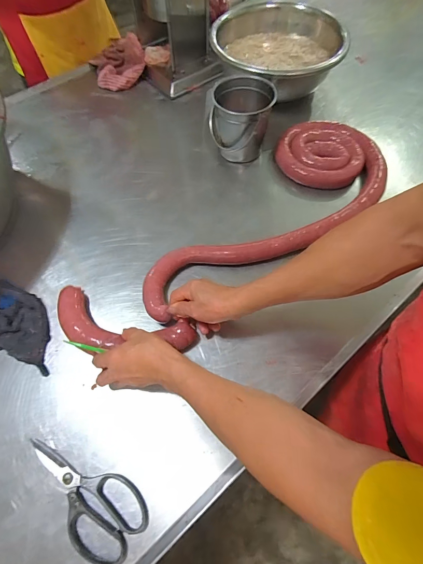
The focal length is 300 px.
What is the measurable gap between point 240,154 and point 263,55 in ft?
1.176

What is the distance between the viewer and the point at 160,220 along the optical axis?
644 millimetres

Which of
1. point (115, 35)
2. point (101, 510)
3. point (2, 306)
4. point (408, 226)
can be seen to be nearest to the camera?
point (408, 226)

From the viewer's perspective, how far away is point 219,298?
445 mm

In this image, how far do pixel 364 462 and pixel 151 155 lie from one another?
715 millimetres

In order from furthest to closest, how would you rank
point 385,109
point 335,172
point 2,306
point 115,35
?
point 115,35
point 385,109
point 335,172
point 2,306

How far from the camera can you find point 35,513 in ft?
1.413

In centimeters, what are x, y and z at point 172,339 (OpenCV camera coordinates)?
(-6.3, 9.4, 49.5)

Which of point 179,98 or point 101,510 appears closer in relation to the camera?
point 101,510

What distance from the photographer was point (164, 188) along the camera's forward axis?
2.250 ft

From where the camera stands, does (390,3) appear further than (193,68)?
Yes

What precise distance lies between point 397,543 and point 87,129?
921 millimetres

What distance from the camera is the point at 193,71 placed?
33.61 inches

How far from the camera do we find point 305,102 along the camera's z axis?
80.3cm

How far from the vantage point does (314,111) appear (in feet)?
2.640

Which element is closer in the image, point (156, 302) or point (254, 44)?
point (156, 302)

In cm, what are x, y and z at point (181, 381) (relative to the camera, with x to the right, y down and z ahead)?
(-3.8, 12.6, 38.1)

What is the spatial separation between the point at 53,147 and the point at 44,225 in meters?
0.197

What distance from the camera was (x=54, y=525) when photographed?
421mm

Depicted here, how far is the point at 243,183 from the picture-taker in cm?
68.9

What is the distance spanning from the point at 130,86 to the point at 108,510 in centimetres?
98.1

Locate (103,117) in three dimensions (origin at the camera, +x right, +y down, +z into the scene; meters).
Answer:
(-0.290, -0.442, 0.809)

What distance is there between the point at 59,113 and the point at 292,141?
2.001 ft
